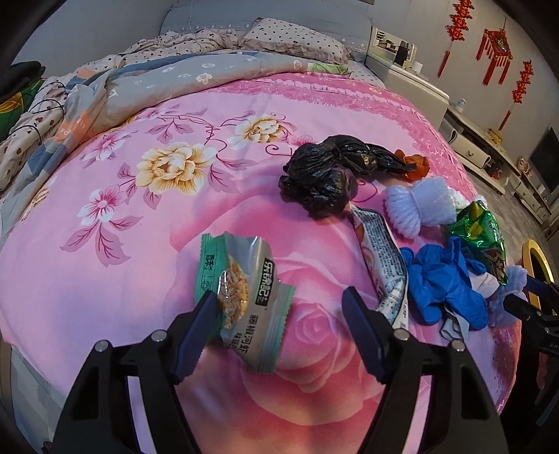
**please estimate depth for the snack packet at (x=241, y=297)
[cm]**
Close to 10 cm.

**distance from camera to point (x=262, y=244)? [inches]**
Depth: 4 in.

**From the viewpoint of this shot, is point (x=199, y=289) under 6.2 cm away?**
No

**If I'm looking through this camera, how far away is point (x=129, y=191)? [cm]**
19 cm from the camera.

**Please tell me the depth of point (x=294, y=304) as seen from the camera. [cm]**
It's about 15 cm away.

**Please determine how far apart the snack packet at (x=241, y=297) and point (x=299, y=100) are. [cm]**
I'd say 45 cm.

